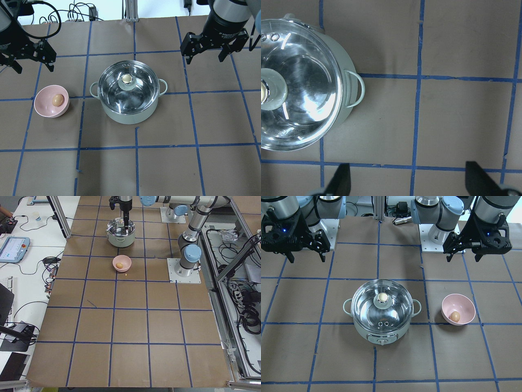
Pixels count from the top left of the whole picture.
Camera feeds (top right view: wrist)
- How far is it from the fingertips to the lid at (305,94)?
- 350 millimeters
